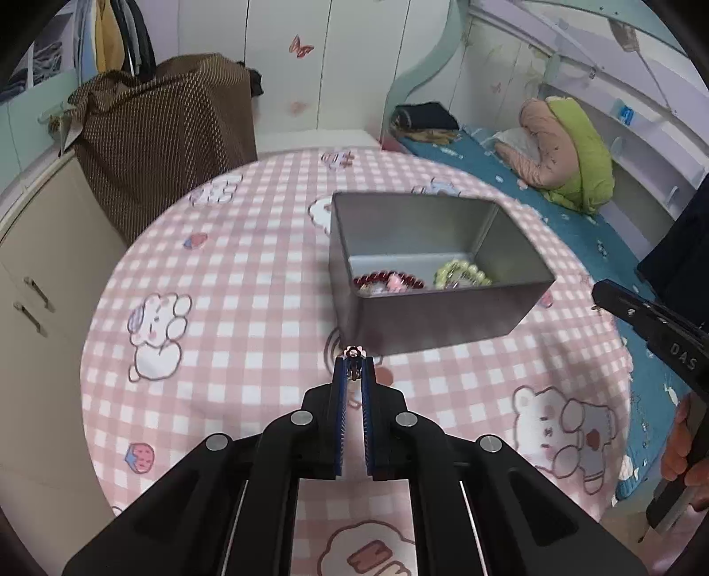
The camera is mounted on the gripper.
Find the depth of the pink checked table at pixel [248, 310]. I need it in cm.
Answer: approx. 19.6 cm
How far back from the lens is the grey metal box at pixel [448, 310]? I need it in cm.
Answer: approx. 15.1 cm
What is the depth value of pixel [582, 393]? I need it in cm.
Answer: approx. 17.2 cm
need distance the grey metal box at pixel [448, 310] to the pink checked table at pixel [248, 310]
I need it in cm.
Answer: approx. 14.1 cm
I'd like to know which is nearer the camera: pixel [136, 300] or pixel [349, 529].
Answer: pixel [349, 529]
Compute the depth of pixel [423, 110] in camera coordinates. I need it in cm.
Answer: approx. 117.4 cm
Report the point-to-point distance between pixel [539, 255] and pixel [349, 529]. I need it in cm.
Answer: approx. 21.9 cm
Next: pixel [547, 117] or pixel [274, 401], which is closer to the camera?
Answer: pixel [274, 401]
